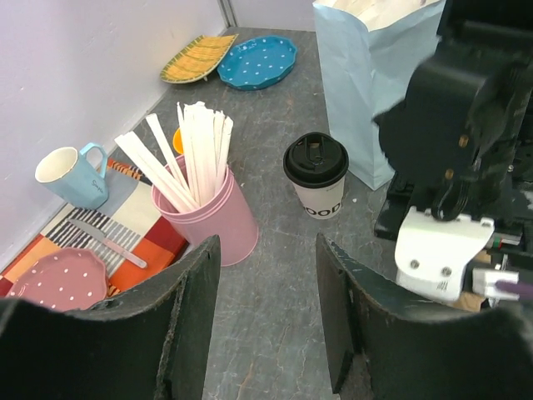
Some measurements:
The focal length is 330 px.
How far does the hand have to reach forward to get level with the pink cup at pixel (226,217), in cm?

17.7 cm from the fingertips.

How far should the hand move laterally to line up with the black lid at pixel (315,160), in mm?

Looks like 61 mm to the right.

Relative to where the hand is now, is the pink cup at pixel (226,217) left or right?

Left!

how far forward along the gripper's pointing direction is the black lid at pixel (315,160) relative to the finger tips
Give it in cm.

24.1 cm in the pointing direction.

